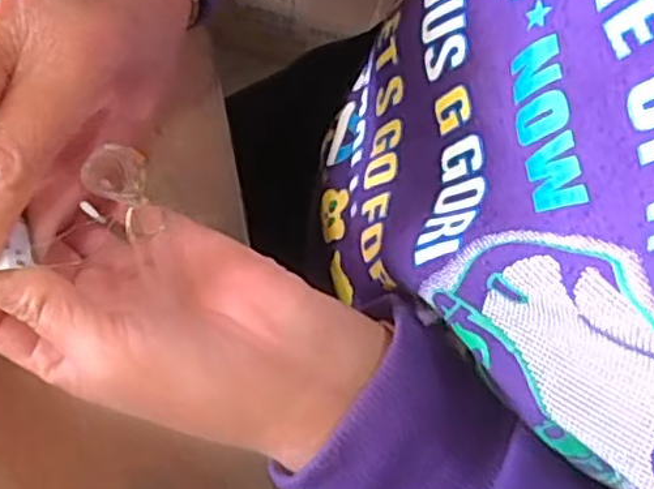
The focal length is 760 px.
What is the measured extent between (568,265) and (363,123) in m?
0.139

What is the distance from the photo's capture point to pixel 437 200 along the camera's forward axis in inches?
10.77

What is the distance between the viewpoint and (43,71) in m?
0.199

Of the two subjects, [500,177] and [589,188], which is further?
[500,177]

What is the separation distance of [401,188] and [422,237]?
33 millimetres

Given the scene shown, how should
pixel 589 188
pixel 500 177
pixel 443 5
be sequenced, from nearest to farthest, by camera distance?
pixel 589 188
pixel 500 177
pixel 443 5

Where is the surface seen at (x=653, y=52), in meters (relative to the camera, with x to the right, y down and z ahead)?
(0.086, -0.052, 0.210)

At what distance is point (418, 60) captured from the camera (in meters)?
0.288

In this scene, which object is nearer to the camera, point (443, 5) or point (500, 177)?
point (500, 177)

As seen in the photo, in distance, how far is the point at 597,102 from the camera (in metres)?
0.222

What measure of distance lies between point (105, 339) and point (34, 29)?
93mm

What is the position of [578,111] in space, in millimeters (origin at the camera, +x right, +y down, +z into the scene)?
(72, -39, 226)

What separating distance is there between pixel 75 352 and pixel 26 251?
36mm

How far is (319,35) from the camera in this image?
987 mm

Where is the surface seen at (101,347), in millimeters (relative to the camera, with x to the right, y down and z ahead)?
(-69, 31, 227)

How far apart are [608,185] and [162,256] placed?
15.1cm

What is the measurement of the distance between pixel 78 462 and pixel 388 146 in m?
0.177

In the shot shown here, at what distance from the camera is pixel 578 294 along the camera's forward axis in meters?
0.208

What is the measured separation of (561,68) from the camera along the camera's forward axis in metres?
0.230

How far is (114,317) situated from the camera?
233 millimetres

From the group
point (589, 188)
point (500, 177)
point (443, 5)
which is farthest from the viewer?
point (443, 5)

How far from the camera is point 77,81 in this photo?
7.98 inches
